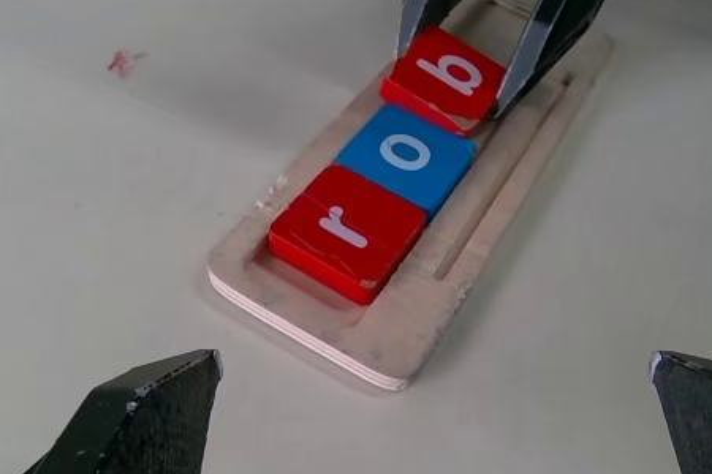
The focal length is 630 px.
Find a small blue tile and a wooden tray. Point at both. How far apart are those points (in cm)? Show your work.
Small blue tile: pixel (401, 150), depth: about 17.5 cm
Wooden tray: pixel (383, 340), depth: about 15.0 cm
Offset across the image: about 5.3 cm
Depth offset = 17.5 - 15.0 = 2.5 cm
Distance = sqrt(offset across the image^2 + depth offset^2) = sqrt(5.3^2 + 2.5^2) = 5.9 cm
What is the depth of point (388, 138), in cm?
17.7
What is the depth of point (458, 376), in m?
0.15
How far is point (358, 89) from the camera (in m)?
0.19
